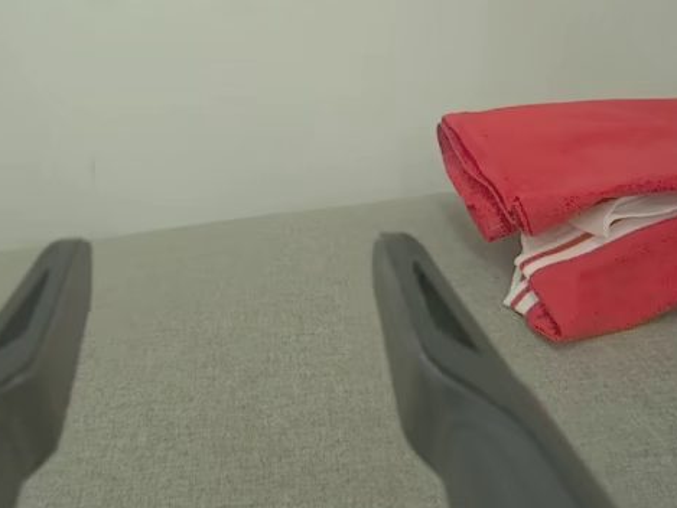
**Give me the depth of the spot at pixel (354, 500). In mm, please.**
251 millimetres

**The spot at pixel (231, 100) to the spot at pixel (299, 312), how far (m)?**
0.306 metres

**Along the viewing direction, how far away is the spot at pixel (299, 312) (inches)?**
14.2 inches

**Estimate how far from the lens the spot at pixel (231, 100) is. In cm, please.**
60.8 centimetres

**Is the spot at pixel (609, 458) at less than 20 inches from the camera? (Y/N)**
Y

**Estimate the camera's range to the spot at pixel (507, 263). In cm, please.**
39.6 centimetres

